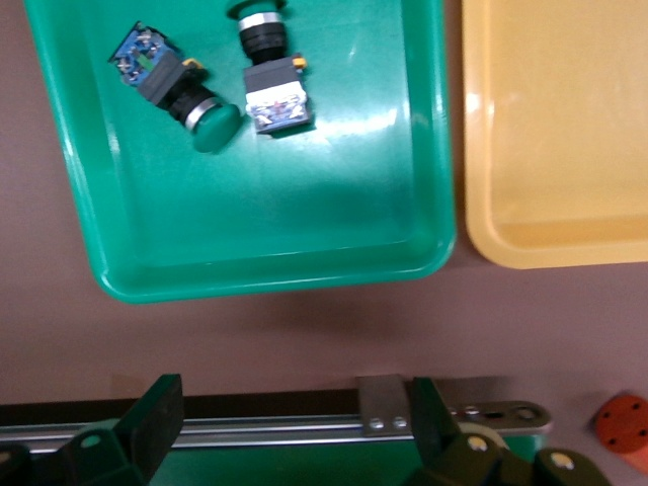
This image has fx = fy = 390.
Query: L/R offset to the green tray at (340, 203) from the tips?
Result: right: 2.2cm
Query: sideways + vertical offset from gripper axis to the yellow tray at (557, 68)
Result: right: 16.0cm, then up: 16.2cm
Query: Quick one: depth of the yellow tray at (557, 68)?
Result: around 24.9cm
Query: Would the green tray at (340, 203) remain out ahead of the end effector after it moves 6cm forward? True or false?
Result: true
